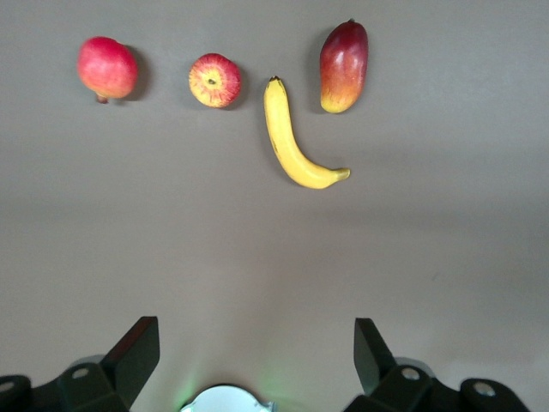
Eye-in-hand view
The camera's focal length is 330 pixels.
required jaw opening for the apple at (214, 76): 2.8 in.
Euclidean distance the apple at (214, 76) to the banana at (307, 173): 7.5 in.
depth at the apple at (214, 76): 17.7 in.
